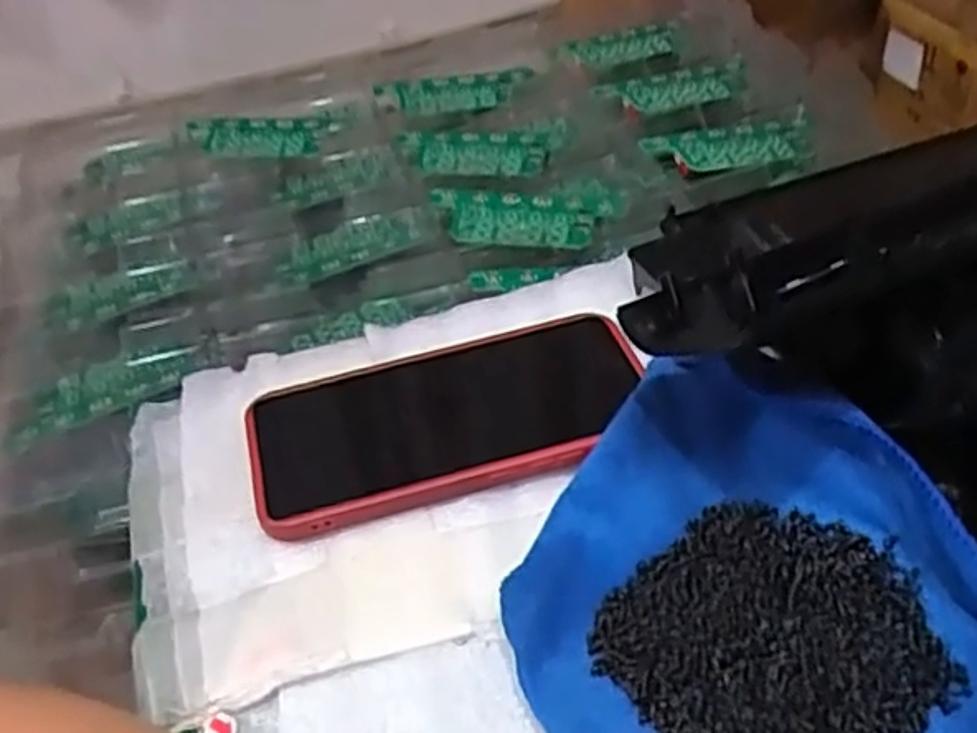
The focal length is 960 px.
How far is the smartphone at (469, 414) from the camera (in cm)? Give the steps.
Edges: (251, 474), (643, 371)
Physical size across the view ≈ 16.8 cm
Size in the image = √((643 − 251)² + (474 − 371)²) = 405 px
Depth = focal length × physical size ÷ size in the image = 960 × 16.8 ÷ 405 = 39.8 cm
